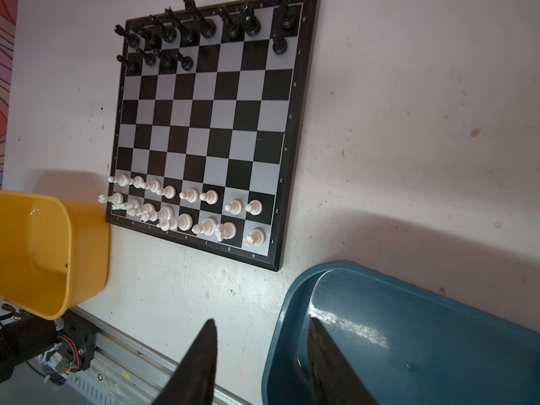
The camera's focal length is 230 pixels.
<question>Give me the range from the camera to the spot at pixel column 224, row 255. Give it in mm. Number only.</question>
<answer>272</answer>
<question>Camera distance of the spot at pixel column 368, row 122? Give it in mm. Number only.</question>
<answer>237</answer>
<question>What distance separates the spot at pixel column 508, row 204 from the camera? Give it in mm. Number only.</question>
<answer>204</answer>
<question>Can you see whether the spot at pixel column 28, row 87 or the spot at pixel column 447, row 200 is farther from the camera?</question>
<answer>spot at pixel column 28, row 87</answer>
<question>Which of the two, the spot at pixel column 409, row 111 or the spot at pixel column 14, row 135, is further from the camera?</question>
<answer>spot at pixel column 14, row 135</answer>
